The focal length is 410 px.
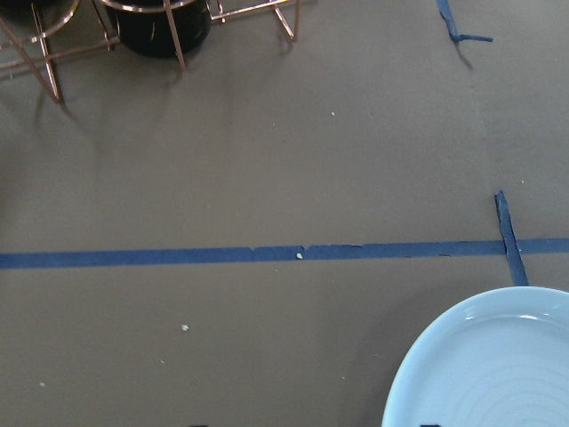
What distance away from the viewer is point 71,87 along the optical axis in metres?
0.29

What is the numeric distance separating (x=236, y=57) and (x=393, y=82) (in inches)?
4.72

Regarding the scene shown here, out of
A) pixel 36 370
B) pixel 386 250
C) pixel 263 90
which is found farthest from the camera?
pixel 263 90

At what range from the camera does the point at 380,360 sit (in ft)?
0.77

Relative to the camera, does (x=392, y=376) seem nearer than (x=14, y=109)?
Yes

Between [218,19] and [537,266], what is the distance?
288 mm

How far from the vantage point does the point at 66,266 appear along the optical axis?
0.24m

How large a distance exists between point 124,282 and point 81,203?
2.34 inches

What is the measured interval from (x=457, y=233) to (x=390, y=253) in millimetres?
48

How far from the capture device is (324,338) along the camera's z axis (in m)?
0.24

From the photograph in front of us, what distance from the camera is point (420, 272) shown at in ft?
0.84

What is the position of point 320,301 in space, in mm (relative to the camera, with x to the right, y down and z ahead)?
(21, 50, 244)

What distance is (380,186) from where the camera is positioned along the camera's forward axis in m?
0.28

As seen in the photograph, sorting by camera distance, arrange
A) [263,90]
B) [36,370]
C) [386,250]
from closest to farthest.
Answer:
[36,370]
[386,250]
[263,90]

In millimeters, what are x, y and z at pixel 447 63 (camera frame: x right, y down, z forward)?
(127, -119, 324)

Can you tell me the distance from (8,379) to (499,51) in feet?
1.32

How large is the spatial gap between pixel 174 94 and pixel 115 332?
0.16m

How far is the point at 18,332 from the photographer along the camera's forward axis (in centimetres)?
22.5

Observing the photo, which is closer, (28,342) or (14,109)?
(28,342)

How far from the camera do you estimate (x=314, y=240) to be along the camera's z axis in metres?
0.26

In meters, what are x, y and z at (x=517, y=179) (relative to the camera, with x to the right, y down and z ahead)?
(0.162, -0.026, 0.288)

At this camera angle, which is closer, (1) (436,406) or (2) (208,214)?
(1) (436,406)

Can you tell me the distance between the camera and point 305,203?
268mm
